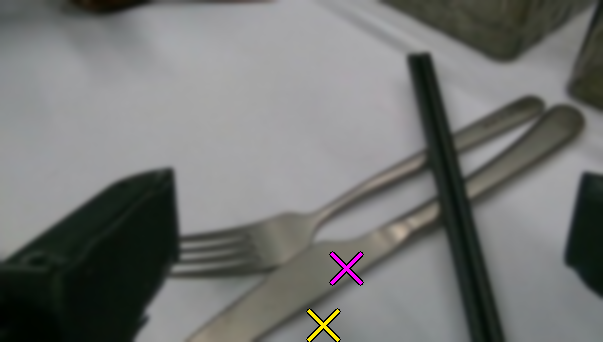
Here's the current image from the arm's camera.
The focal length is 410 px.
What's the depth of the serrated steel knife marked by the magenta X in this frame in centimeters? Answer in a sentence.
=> That's 16.0 centimeters.
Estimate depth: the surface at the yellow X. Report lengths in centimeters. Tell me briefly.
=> Depth: 14.9 centimeters.
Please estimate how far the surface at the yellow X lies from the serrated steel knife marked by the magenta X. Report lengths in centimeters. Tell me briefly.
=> Around 2.3 centimeters.
